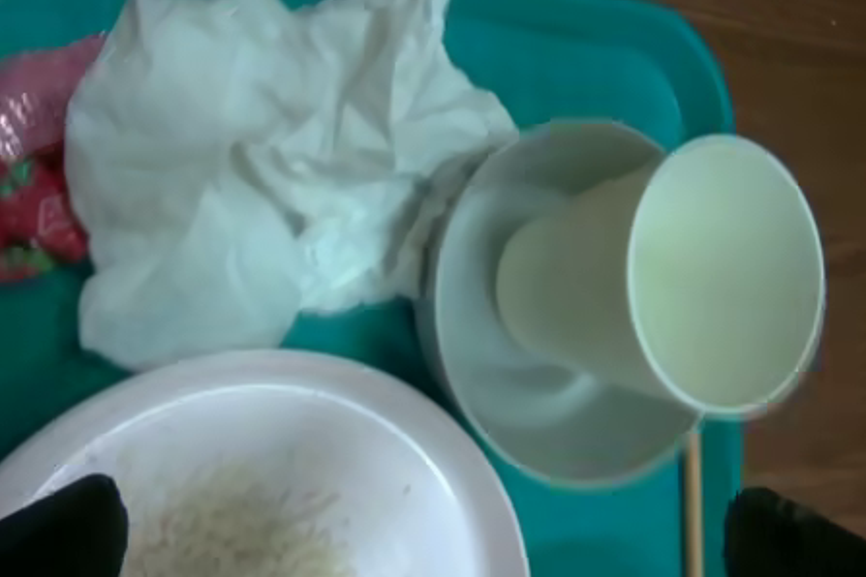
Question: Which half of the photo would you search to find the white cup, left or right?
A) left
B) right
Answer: B)

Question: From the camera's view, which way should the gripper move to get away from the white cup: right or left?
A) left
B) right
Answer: A)

